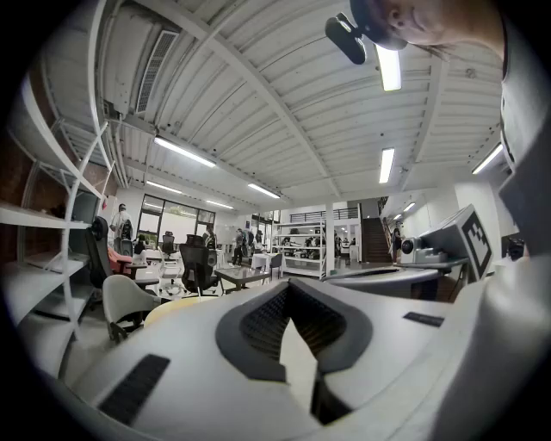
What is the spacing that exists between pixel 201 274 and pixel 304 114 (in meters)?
2.558

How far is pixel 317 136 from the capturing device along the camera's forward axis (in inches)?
72.38

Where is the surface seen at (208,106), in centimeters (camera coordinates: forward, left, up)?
(126.0, 98.9, 146.5)

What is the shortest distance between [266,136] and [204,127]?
3.315 ft

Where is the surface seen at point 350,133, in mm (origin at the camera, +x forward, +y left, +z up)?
(1684, -1046, 1293)

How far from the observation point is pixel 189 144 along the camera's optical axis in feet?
6.239

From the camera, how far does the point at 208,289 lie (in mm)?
1651

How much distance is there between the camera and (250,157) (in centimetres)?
243.5

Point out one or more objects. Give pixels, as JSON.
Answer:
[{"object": "table", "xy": [176, 307]}]

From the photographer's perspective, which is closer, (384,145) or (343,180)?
(384,145)

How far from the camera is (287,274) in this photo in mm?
3957

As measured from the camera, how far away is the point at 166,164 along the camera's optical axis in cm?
242.2

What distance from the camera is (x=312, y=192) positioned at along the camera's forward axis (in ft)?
13.396

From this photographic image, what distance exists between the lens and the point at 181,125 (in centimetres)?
147.0

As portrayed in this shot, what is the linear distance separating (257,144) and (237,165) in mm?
897

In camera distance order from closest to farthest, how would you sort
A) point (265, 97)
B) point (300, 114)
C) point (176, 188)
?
1. point (265, 97)
2. point (300, 114)
3. point (176, 188)

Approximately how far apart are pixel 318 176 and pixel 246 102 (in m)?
2.290

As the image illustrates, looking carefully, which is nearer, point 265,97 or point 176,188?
point 265,97
